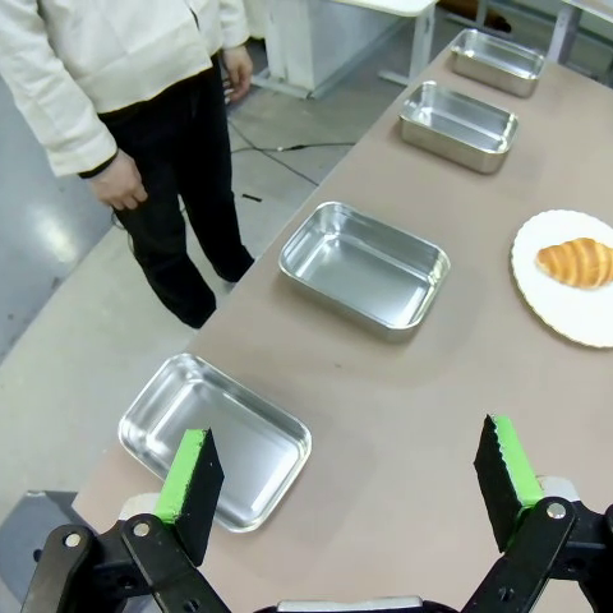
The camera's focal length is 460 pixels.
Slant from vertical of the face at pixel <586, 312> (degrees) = 84°
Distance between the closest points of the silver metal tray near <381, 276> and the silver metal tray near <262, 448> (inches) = 5.1 in
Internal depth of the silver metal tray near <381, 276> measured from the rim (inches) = 1.9 in
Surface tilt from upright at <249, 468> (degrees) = 89°
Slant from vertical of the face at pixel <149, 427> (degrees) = 29°
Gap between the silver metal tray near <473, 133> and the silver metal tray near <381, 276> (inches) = 7.7 in
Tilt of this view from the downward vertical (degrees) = 30°
